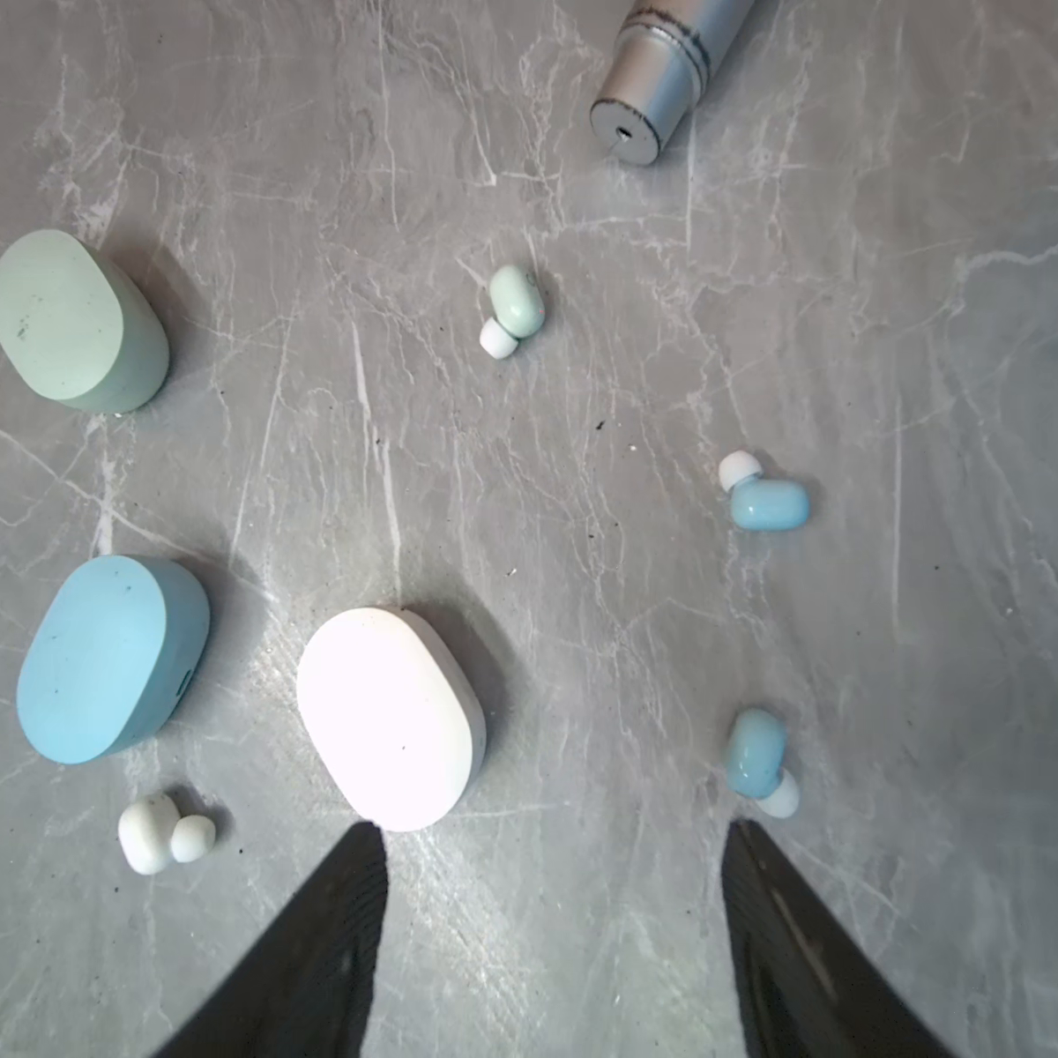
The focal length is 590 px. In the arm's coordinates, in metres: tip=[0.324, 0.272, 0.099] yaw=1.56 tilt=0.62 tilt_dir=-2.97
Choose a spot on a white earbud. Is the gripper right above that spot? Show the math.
White earbud: at (157, 831)
Spot straight below the gripper: (583, 732)
Gap right in the image ≈ -0.129 m
Gap up in the image ≈ -0.027 m
Image right, in the arm's axes = (cos(yaw), sin(yaw)) = (cos(1.56), sin(1.56)) = (0.011, 1.000)
Image up, in the arm's axes = (-sin(yaw), cos(yaw)) = (-1.000, 0.011)
Move = gap right × image right + gap up × image up = -0.129 × (0.011, 1.000) + (-0.027) × (-1.000, 0.011) = (0.026, -0.129) m
Target = tip + move = (0.324, 0.272) + (0.026, -0.129) = (0.350, 0.143) m
Distance to move = √(0.026² + (-0.129)²) = 0.132 m
Lined up (within 0.02 m)? 0.132 ≥ 0.02, so no
